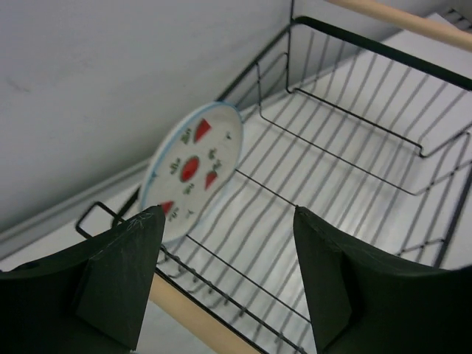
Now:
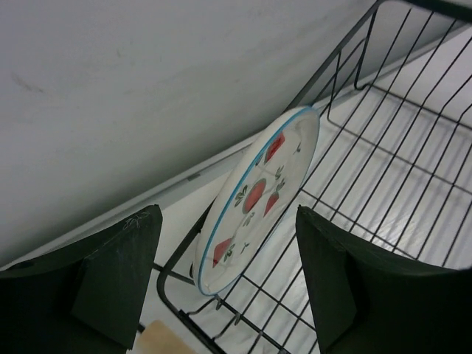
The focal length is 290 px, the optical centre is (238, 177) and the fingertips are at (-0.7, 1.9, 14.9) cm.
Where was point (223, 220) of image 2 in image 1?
[161, 183]
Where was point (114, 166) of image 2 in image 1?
[86, 153]
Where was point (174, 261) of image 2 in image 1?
[121, 213]
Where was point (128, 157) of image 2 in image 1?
[98, 146]
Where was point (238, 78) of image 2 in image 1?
[184, 83]
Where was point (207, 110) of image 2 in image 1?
[161, 108]
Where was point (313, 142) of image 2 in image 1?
[240, 131]
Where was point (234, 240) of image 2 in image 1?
[176, 204]
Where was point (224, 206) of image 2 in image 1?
[156, 170]
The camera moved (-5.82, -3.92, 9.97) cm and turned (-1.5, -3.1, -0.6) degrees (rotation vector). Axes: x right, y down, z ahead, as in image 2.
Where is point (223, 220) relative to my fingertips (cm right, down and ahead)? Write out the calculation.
In image 1: (161, 183)
Lens distortion: small
With the camera's turn undone = (161, 183) rotated by (1.5, 3.1, 0.6) degrees = (178, 175)
Parallax in x = 178 − 223 = -45 px
Pixels from centre = 178 − 238 = -60 px
Depth = (focal length × move right − pixels from centre × move ahead) / parallax = (290 × (-5.82) − (-60) × 9.97) / (-45) = (-1687.8 − (-598.2)) / (-45) = -1089.6 / (-45) = 24.2 cm
Right of the camera = (x − centre x) × depth / focal length = (223 − 238) × 24.2 / 290 = -1.3 cm
Down from the camera = (y − centre y) × depth / focal length = (220 − 177) × 24.2 / 290 = 3.6 cm
From the fingertips = (right, down, depth) − fingertips = (-1.3, 3.6, 24.2) − (-0.7, 1.9, 14.9) = (-0.6, 1.7, 9.3) cm
Between the fingers? no
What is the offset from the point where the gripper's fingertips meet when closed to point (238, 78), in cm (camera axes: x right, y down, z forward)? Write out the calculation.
In image 1: (184, 83)
Lens distortion: small
With the camera's turn undone = (184, 83) rotated by (1.5, 3.1, 0.6) degrees = (201, 75)
Parallax in x = 201 − 238 = -37 px
Pixels from centre = 201 − 238 = -37 px
Depth = (focal length × move right − pixels from centre × move ahead) / parallax = (290 × (-5.82) − (-37) × 9.97) / (-37) = (-1687.8 − (-368.89)) / (-37) = -1318.91 / (-37) = 35.6 cm
Right of the camera = (x − centre x) × depth / focal length = (238 − 238) × 35.6 / 290 = 0.0 cm
Down from the camera = (y − centre y) × depth / focal length = (78 − 177) × 35.6 / 290 = -12.2 cm
From the fingertips = (right, down, depth) − fingertips = (0.0, -12.2, 35.6) − (-0.7, 1.9, 14.9) = (0.7, -14.1, 20.7) cm
Between the fingers? no
